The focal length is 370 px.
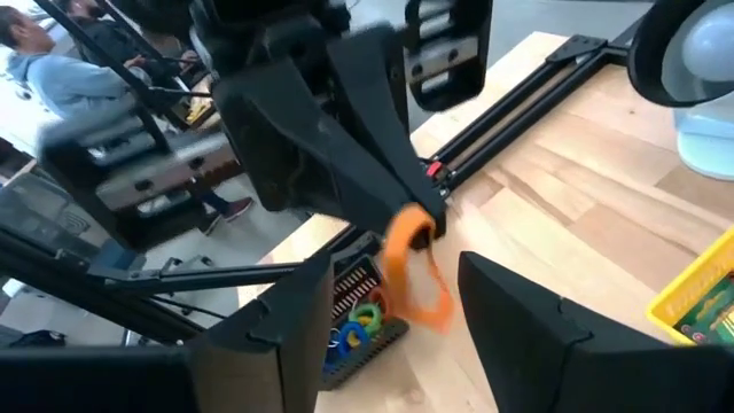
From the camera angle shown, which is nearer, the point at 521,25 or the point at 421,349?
the point at 421,349

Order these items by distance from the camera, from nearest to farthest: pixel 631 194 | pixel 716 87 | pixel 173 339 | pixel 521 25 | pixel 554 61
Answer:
pixel 716 87, pixel 631 194, pixel 173 339, pixel 554 61, pixel 521 25

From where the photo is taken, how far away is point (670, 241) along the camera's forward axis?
0.355 meters

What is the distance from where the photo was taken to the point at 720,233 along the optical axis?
0.337m

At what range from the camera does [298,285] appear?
0.081m

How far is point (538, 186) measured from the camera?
0.481m

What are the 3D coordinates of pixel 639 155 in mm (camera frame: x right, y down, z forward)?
(317, -57, 427)

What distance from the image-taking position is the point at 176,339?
519 millimetres

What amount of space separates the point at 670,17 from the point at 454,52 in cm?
28.1

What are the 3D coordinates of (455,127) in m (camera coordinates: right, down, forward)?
(0.155, -0.132, 0.637)

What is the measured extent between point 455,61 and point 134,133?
0.468 ft

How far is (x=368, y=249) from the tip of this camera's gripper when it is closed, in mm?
446

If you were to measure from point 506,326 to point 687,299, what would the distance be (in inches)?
12.13

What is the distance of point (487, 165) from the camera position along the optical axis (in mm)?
552

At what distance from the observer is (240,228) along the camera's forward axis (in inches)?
107.71

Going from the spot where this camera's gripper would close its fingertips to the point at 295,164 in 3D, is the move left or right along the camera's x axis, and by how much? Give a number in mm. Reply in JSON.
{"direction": "left", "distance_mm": 37}

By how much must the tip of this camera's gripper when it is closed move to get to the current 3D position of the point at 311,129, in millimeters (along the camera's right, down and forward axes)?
(-29, -45, 19)

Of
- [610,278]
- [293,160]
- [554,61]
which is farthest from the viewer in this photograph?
[554,61]

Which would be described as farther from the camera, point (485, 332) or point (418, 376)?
point (418, 376)

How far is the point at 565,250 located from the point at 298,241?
449 millimetres

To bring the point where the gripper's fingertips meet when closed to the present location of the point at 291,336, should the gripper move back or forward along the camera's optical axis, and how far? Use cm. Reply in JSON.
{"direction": "back", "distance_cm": 4.4}

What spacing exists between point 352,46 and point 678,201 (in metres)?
0.398

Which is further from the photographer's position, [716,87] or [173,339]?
[173,339]

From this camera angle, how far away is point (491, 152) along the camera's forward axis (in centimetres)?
55.0

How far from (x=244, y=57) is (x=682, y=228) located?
41.8cm

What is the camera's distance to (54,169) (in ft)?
0.433

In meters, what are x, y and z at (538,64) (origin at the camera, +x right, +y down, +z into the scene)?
(0.287, -0.233, 0.615)
